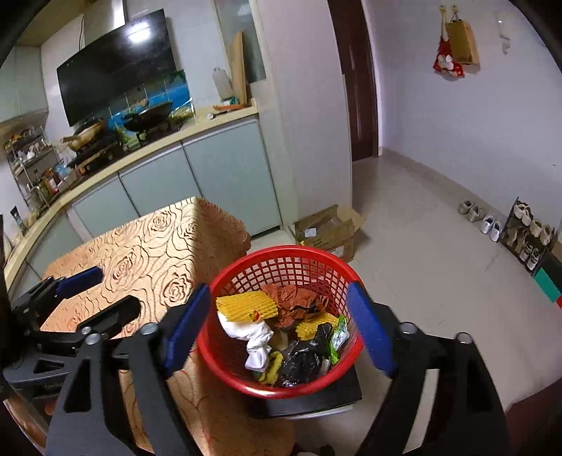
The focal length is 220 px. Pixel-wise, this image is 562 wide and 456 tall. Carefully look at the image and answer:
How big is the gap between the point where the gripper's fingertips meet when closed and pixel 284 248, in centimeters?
18.2

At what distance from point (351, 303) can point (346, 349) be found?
151 millimetres

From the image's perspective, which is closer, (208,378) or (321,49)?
(208,378)

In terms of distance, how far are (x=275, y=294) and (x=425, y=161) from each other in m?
1.98

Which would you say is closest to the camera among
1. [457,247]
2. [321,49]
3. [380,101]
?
[321,49]

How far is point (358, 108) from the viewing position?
171.3cm

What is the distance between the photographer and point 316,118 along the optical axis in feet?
2.54

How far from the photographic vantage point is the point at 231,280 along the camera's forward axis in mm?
299

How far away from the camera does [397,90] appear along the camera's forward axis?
56.76 inches

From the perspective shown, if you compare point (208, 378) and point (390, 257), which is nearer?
point (208, 378)

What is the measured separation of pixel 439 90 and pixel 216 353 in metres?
1.97

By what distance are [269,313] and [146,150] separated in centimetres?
95.3

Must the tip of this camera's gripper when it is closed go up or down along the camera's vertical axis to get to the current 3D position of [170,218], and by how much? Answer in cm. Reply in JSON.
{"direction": "up", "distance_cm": 6.2}

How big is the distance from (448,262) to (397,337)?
125.2cm

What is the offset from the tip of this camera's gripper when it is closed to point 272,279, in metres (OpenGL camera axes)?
(-0.011, -0.039, -0.201)

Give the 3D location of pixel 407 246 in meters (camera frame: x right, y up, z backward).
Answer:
(0.738, -0.094, -1.087)

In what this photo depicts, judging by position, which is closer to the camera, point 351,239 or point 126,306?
point 126,306

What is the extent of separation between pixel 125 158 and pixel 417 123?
7.022 ft

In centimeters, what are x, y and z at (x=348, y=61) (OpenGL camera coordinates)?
(61.7, 150.4, -142.0)

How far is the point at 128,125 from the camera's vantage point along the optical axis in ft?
2.83

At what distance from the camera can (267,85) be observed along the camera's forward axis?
681mm

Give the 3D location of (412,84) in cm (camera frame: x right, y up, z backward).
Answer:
(112.9, 124.0, -124.9)

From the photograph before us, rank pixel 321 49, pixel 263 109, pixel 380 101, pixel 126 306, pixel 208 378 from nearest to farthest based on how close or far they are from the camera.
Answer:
pixel 126 306
pixel 208 378
pixel 321 49
pixel 263 109
pixel 380 101

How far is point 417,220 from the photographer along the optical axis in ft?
4.03

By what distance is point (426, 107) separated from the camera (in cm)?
126.6

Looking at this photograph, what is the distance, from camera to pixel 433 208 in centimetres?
127.3

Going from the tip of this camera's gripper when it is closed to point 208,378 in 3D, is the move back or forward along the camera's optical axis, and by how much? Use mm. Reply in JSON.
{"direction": "forward", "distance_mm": 63}
